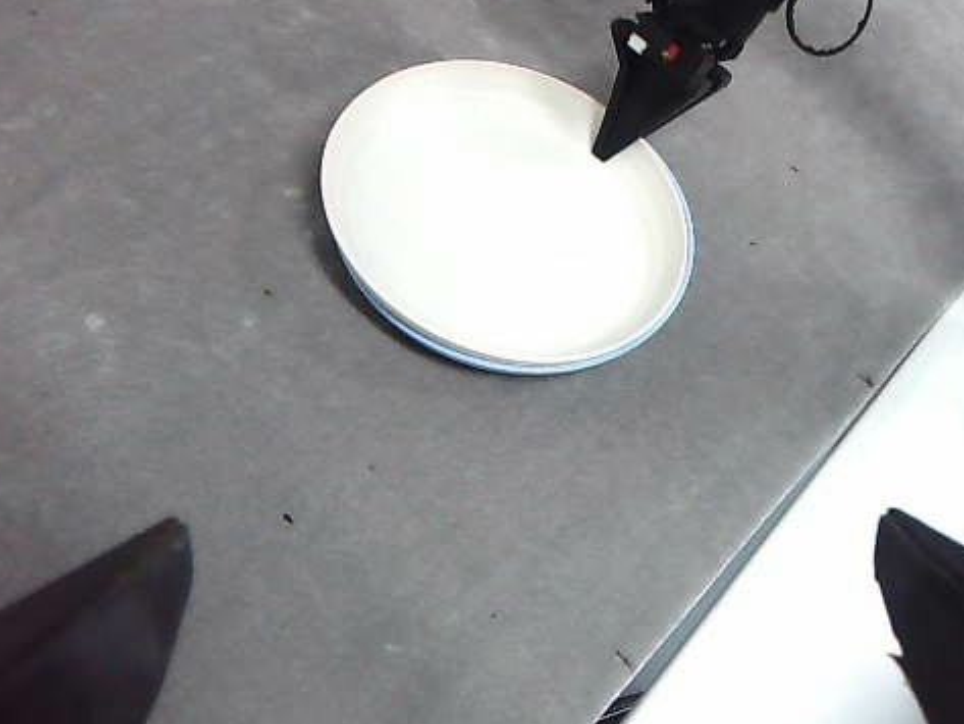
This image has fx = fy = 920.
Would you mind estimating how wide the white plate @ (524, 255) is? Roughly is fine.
21 centimeters
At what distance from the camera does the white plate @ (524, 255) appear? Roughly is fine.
51 centimeters
